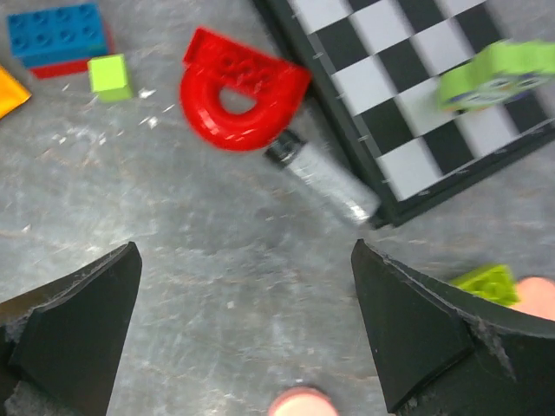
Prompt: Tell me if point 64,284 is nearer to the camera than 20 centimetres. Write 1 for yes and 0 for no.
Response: 1

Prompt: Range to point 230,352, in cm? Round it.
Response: 29 centimetres

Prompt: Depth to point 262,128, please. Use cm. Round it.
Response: 30 centimetres

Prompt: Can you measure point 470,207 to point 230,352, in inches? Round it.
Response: 9 inches

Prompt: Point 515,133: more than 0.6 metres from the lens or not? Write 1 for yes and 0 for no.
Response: 0

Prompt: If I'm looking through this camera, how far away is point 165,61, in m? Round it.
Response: 0.30 metres

